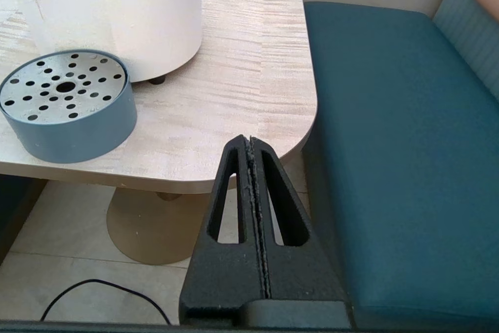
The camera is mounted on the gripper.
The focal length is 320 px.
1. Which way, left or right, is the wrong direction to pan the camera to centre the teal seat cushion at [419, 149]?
left
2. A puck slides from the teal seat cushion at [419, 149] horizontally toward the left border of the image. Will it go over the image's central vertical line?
yes
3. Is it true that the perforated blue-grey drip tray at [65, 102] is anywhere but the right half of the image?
yes
